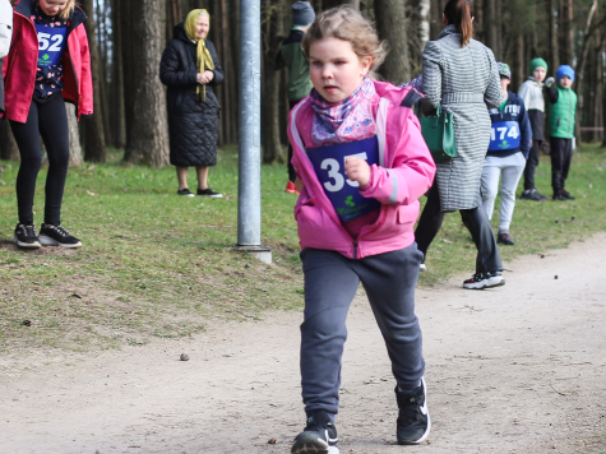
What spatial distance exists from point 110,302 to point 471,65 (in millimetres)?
3350

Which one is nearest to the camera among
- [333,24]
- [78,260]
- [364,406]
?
[333,24]

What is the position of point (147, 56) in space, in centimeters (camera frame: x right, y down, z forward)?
(-246, -269, 1917)

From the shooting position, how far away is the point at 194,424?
5.72m

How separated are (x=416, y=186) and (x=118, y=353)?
10.5 feet

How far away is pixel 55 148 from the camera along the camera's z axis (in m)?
9.38

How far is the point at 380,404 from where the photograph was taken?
239 inches

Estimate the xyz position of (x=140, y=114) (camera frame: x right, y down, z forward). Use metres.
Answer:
(-2.60, -1.81, 19.50)

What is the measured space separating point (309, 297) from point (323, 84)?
2.78ft

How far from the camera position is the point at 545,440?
5.23 m

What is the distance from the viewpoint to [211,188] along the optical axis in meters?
15.8

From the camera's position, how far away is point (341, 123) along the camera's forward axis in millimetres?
4812

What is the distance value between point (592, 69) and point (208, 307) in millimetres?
54416

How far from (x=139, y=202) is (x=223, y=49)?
88.0 feet

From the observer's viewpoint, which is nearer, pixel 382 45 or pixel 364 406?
pixel 382 45

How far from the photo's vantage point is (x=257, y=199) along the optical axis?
421 inches

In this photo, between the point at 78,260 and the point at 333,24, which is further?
the point at 78,260

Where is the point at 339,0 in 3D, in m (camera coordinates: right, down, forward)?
(0.61, -3.76, 20.14)

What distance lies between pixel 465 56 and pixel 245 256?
2.54m

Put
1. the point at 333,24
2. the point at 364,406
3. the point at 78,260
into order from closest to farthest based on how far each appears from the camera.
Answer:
the point at 333,24 < the point at 364,406 < the point at 78,260

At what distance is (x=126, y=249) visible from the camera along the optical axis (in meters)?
9.92

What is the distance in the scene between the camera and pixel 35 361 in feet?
23.0
